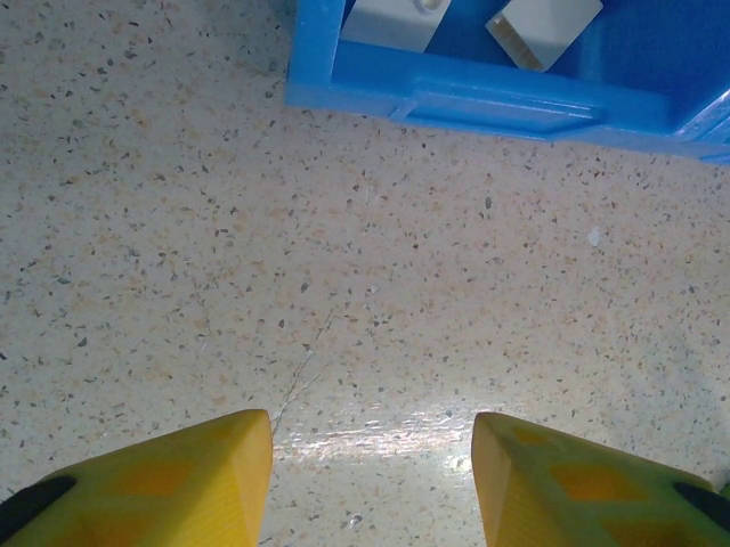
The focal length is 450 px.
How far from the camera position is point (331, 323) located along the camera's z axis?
201 mm

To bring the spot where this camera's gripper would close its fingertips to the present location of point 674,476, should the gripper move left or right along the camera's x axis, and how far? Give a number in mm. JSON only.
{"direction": "right", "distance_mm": 44}

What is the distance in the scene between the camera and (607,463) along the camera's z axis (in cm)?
6.8

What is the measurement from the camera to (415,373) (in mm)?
213

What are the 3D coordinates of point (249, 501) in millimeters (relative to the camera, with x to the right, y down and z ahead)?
(-21, 41, 78)

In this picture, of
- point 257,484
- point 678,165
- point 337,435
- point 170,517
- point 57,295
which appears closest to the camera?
point 170,517

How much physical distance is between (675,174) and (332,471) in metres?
0.23

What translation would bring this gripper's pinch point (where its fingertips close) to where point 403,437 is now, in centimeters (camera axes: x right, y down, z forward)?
(1.7, 4.6, 12.3)

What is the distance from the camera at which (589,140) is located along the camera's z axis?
185mm

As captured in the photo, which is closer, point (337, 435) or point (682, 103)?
point (682, 103)

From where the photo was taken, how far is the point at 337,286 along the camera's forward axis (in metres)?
0.20

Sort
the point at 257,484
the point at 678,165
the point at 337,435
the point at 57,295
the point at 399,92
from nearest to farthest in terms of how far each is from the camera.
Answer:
the point at 257,484 → the point at 399,92 → the point at 57,295 → the point at 337,435 → the point at 678,165

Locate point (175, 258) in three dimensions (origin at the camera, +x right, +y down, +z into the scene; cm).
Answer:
(-7.8, -0.6, 18.2)

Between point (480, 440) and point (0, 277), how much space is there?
7.25 inches

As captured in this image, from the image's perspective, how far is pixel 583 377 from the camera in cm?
23.7

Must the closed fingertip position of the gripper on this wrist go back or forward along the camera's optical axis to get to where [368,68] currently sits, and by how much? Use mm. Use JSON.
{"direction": "forward", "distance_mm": 42}

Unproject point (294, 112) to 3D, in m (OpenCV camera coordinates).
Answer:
(-0.029, -0.067, 0.185)

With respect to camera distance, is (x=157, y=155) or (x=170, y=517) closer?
(x=170, y=517)

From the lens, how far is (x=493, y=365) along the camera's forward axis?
223mm

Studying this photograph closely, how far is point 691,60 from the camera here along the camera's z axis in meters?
0.16

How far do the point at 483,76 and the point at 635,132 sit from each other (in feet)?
0.21

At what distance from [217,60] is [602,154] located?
0.612 feet

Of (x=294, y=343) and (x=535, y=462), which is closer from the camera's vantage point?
(x=535, y=462)

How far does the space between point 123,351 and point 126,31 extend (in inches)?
4.95

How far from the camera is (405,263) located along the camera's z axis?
20.5 cm

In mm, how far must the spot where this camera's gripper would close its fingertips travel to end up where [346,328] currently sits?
110

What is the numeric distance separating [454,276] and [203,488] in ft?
0.55
